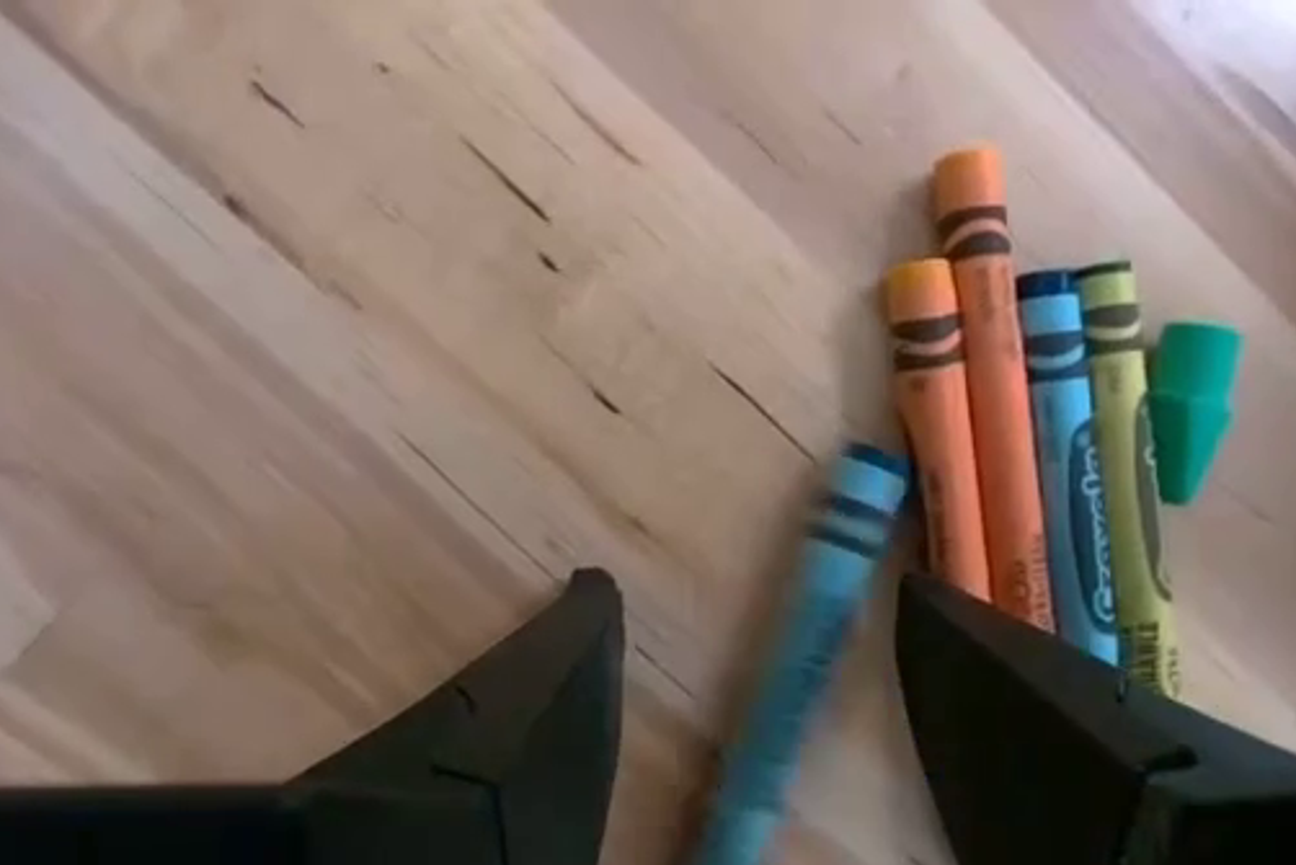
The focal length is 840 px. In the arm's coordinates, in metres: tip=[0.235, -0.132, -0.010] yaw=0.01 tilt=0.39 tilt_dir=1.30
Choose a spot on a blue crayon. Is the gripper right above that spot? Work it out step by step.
Blue crayon: at (845, 543)
Where the gripper would land: (768, 601)
Offset right in the picture: about 0.009 m
Offset up in the picture: about 0.008 m
Picture right, in the arm's axes = (cos(yaw), sin(yaw)) = (cos(0.01), sin(0.01)) = (1.000, 0.010)
Picture up, in the arm's axes = (-sin(yaw), cos(yaw)) = (-0.010, 1.000)
Move = offset right * picture right + offset up * picture up = 0.009 * (1.000, 0.010) + 0.008 * (-0.010, 1.000) = (0.009, 0.008) m
Goal = tip + move = (0.235, -0.132) + (0.009, 0.008) = (0.244, -0.124) m
Length of the move = sqrt(0.009^2 + 0.008^2) = 0.012 m
Lined up (within 0.02 m)? 0.012 < 0.02, so yes
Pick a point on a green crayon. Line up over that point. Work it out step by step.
Green crayon: at (1150, 657)
Where the gripper would land: (768, 601)
Offset right in the picture: about 0.052 m
Offset up in the picture: about -0.008 m
Picture right, in the arm's axes = (cos(yaw), sin(yaw)) = (cos(0.01), sin(0.01)) = (1.000, 0.010)
Picture up, in the arm's axes = (-sin(yaw), cos(yaw)) = (-0.010, 1.000)
Move = offset right * picture right + offset up * picture up = 0.052 * (1.000, 0.010) + (-0.008) * (-0.010, 1.000) = (0.052, -0.007) m
Goal = tip + move = (0.235, -0.132) + (0.052, -0.007) = (0.287, -0.139) m
Length of the move = sqrt(0.052^2 + (-0.007)^2) = 0.052 m
Lined up already (within 0.02 m)? 0.052 >= 0.02, so no
